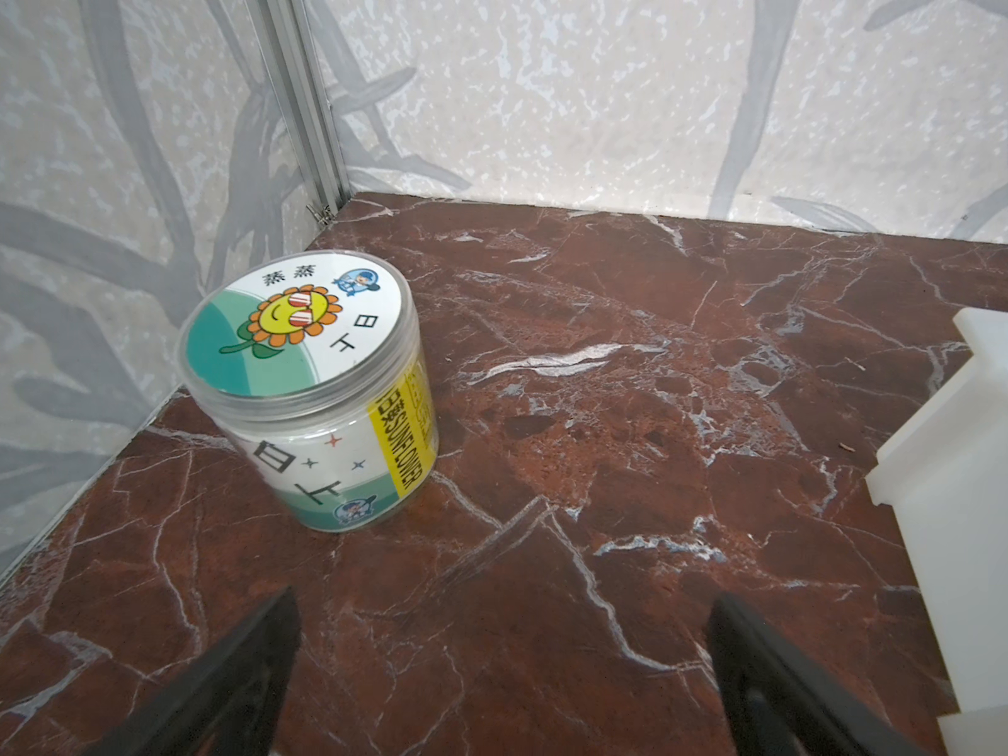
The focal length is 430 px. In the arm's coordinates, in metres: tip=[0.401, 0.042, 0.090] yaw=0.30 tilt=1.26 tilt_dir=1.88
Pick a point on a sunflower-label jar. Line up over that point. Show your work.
Sunflower-label jar: pixel (304, 386)
Where the gripper would land: (505, 704)
Error right in the image: about -0.062 m
Error up in the image: about 0.064 m
Image right, in the arm's axes = (cos(yaw), sin(yaw)) = (cos(0.30), sin(0.30)) = (0.955, 0.296)
Image up, in the arm's axes = (-sin(yaw), cos(yaw)) = (-0.296, 0.955)
Move = error right * image right + error up * image up = -0.062 * (0.955, 0.296) + 0.064 * (-0.296, 0.955) = (-0.078, 0.043) m
Goal = tip + move = (0.401, 0.042) + (-0.078, 0.043) = (0.323, 0.085) m
Length of the move = sqrt((-0.078)^2 + 0.043^2) = 0.089 m
Lined up before moving (within 0.02 m)? 0.089 >= 0.02, so no
